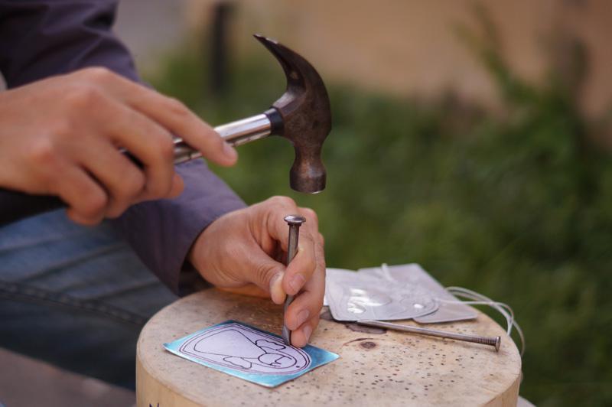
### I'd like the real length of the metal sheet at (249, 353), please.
11.0 cm

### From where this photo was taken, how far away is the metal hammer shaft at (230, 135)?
67.2 cm

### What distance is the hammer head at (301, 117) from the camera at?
72.9 cm

